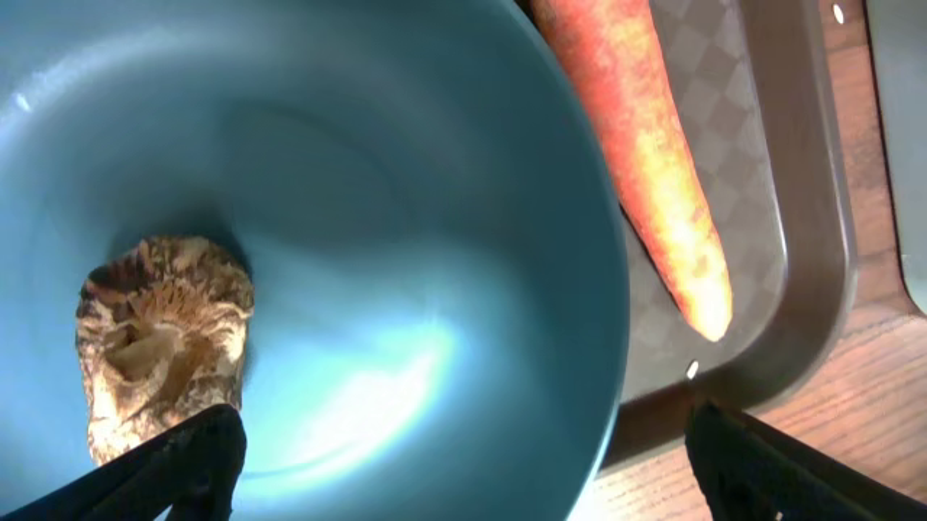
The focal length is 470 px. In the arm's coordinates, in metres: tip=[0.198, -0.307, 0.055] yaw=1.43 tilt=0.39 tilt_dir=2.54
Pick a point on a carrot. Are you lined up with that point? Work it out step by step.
Carrot: pixel (600, 34)
Where the gripper would land: (432, 346)
Offset right in the image: about 0.042 m
Offset up in the image: about 0.091 m
Image right, in the arm's axes = (cos(yaw), sin(yaw)) = (cos(1.43), sin(1.43)) = (0.140, 0.990)
Image up, in the arm's axes = (-sin(yaw), cos(yaw)) = (-0.990, 0.140)
Move = offset right * image right + offset up * image up = 0.042 * (0.140, 0.990) + 0.091 * (-0.990, 0.140) = (-0.084, 0.054) m
Target = tip + move = (0.198, -0.307) + (-0.084, 0.054) = (0.114, -0.253) m
Length of the move = sqrt((-0.084)^2 + 0.054^2) = 0.100 m
Lined up (within 0.02 m)? 0.100 >= 0.02, so no
